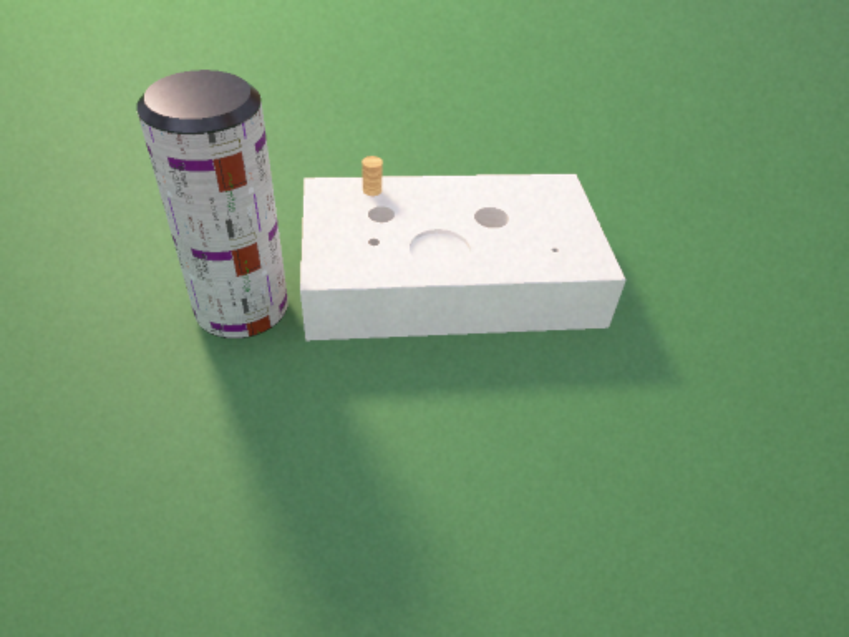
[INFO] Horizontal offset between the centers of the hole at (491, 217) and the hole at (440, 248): 1.7 inches
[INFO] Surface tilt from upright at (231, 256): 0 deg
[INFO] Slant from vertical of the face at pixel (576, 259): 90 deg
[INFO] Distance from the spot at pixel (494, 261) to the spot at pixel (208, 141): 6.5 inches
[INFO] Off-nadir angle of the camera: 45 deg
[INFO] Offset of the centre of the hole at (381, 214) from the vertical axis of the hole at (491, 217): 2.6 inches
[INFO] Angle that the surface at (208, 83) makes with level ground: 0 deg
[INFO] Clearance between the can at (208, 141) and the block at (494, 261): 0.4 inches
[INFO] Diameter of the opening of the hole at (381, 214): 0.6 inches
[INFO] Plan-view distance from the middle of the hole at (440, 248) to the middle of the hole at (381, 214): 1.8 inches
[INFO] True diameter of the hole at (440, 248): 1.4 inches
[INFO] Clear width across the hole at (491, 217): 0.8 inches
